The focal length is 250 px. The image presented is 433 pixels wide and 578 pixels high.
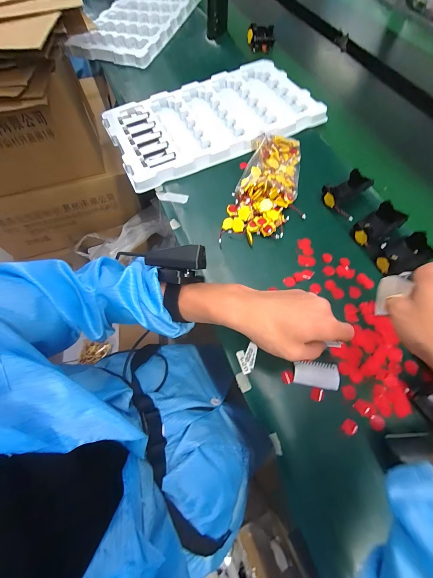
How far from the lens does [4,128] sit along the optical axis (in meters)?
0.616

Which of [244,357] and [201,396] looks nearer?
[244,357]

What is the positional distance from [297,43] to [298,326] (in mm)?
1086

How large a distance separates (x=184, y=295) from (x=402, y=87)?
746mm

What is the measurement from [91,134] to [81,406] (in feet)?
3.290

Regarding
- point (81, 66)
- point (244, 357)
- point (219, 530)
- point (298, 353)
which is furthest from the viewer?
point (81, 66)

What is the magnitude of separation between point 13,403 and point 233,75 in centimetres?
74.8

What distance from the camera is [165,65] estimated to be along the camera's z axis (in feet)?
2.289

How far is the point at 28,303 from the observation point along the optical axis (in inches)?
10.55

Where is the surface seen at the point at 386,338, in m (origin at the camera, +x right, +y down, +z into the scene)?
(0.234, 0.068, 0.341)

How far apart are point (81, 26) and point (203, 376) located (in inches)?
29.78

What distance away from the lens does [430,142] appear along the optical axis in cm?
58.0

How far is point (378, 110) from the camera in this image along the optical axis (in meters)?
0.611

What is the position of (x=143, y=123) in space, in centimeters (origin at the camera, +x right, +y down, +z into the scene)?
(-15.6, -35.4, 53.2)

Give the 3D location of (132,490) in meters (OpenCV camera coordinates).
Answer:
(-0.098, 0.233, 0.287)

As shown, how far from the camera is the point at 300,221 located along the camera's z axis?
42.5 cm

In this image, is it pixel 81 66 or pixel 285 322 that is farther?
pixel 81 66

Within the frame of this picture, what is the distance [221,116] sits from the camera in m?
0.546

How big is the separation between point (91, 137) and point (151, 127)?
21.75 inches

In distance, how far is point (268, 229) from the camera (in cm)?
40.8

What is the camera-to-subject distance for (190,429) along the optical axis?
408 mm

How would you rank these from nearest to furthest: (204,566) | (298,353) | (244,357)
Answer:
(298,353) → (244,357) → (204,566)

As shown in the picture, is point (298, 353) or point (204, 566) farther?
point (204, 566)
